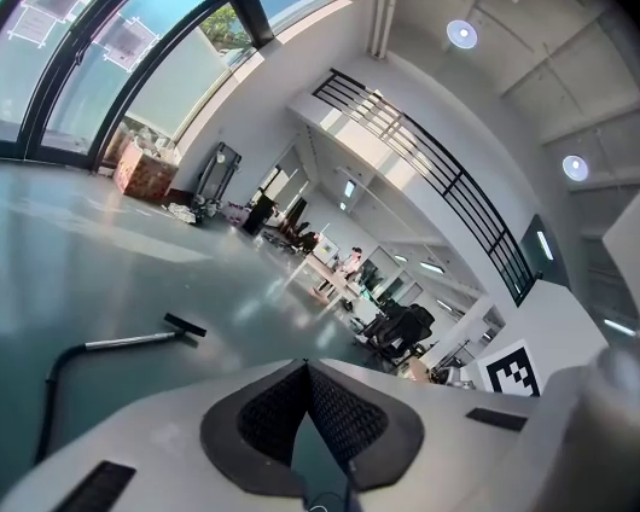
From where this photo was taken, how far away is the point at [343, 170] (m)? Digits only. 4.08
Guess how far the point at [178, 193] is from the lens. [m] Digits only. 2.25
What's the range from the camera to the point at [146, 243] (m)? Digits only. 1.16
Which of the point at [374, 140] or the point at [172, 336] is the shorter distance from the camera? point at [172, 336]
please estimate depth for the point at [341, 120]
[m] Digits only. 2.88
